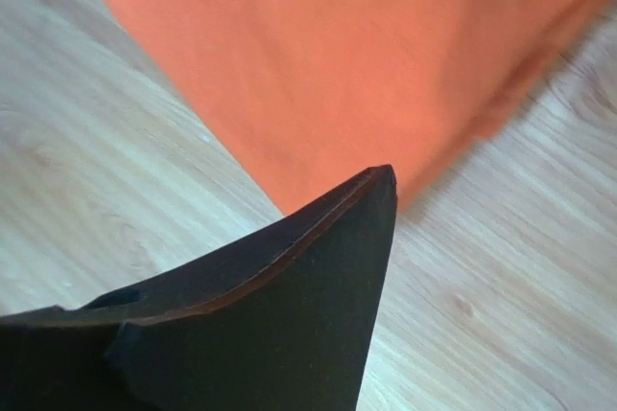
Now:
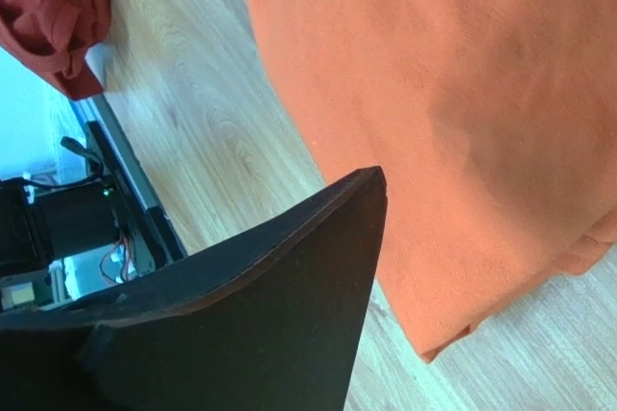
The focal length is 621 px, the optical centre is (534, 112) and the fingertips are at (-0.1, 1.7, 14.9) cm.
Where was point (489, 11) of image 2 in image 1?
out of view
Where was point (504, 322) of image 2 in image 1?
[405, 223]
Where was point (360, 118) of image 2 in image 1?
[253, 25]
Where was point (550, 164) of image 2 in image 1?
[471, 21]
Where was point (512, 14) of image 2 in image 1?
out of view
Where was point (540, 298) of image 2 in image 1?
[443, 186]
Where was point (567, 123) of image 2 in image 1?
out of view
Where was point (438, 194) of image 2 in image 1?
[349, 85]
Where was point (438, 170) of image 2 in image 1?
[351, 57]
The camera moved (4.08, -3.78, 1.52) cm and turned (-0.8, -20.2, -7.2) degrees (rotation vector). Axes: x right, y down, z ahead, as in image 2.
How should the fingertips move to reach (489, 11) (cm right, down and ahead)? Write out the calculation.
In image 1: out of view, so can't triangulate
Depth by eye ~ 13.8 cm
Right of the camera = (x - centre x) * depth / focal length = (489 - 534) * 13.8 / 621 = -1.0 cm
Down from the camera = (y - centre y) * depth / focal length = (11 - 112) * 13.8 / 621 = -2.2 cm
Offset = (right, down, depth) - fingertips = (-1.0, -2.2, 13.8) - (-0.1, 1.7, 14.9) = (-0.9, -3.9, -1.1) cm
Would closing now pinch that exact spot? no
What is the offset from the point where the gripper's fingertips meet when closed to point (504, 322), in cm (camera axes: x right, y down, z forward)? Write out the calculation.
In image 1: (405, 223)
Lens distortion: small
With the camera's turn undone = (405, 223) rotated by (0.8, 20.2, 7.2) degrees = (614, 210)
Shift in y = 210 - 322 = -112 px
Pixels from centre = 210 - 112 = 98 px
Depth = (focal length * move down - pixels from centre * move ahead) / shift = (621 * (-3.78) - 98 * 1.52) / (-112) = (-2347.38 - 148.96) / (-112) = -2496.34 / (-112) = 22.3 cm
Right of the camera = (x - centre x) * depth / focal length = (504 - 534) * 22.3 / 621 = -1.1 cm
Down from the camera = (y - centre y) * depth / focal length = (322 - 112) * 22.3 / 621 = 7.5 cm
Offset = (right, down, depth) - fingertips = (-1.1, 7.5, 22.3) - (-0.1, 1.7, 14.9) = (-1.0, 5.8, 7.4) cm
Would closing now pinch that exact spot? no
